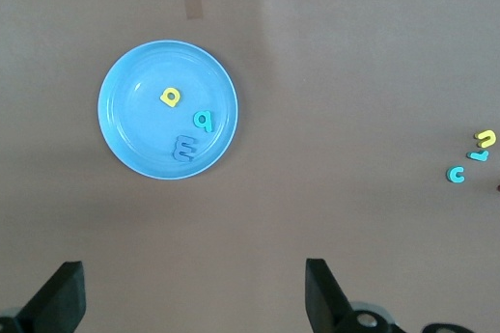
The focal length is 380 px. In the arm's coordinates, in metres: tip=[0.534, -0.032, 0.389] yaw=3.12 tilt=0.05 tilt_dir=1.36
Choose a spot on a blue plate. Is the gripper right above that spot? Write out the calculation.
Blue plate: at (166, 106)
Spot straight below the gripper: (215, 133)
Error right in the picture ≈ -0.071 m
Error up in the picture ≈ 0.040 m
Picture right, in the arm's axes = (cos(yaw), sin(yaw)) = (cos(3.12), sin(3.12)) = (-1.000, 0.022)
Picture up, in the arm's axes = (-sin(yaw), cos(yaw)) = (-0.022, -1.000)
Move = error right · picture right + error up · picture up = -0.071 · (-1.000, 0.022) + 0.040 · (-0.022, -1.000) = (0.070, -0.042) m
Goal = tip + move = (0.534, -0.032) + (0.070, -0.042) = (0.604, -0.074) m
Distance to move = √(0.070² + (-0.042)²) = 0.082 m
Lined up (within 0.02 m)? 0.082 ≥ 0.02, so no
